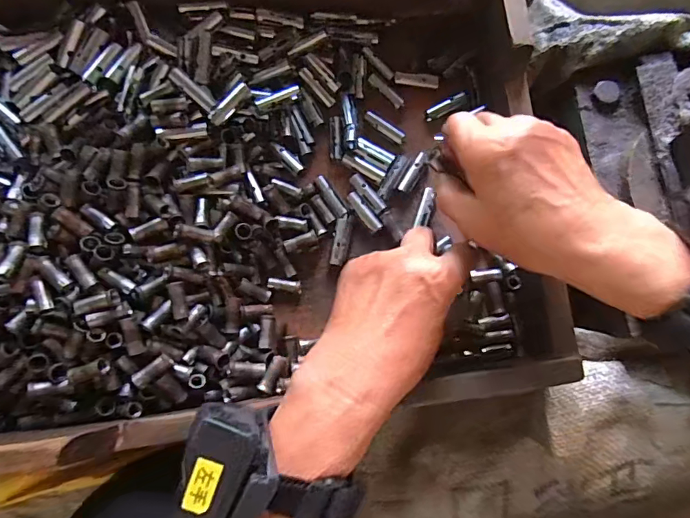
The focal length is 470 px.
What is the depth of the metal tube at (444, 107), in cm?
39.1
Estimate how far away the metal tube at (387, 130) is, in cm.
38.9
